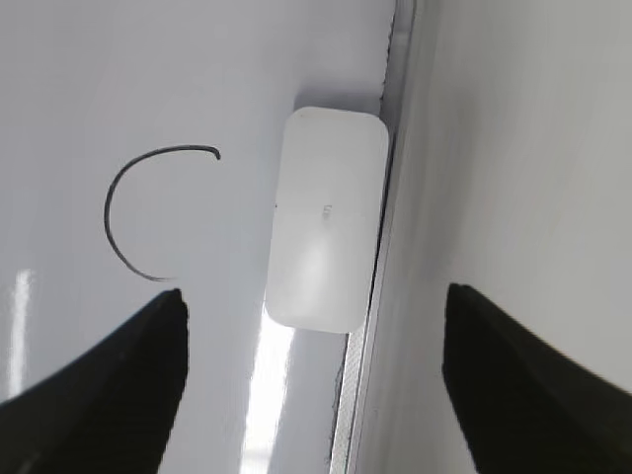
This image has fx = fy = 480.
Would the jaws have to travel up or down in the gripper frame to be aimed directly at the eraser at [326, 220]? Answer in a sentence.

In the gripper's own frame, the vertical direction toward the eraser at [326, 220] is down.

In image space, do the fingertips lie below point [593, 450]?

No.

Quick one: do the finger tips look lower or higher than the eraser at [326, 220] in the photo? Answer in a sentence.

The finger tips are lower in the photo.

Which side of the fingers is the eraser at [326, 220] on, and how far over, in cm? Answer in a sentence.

The side offset from the fingertips to the eraser at [326, 220] works out to 1.0 centimetres to the right.

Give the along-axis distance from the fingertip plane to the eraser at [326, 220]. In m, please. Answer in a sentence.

The eraser at [326, 220] lies ahead of the gripper tips, along the gripper axis, by 0.154 metres.

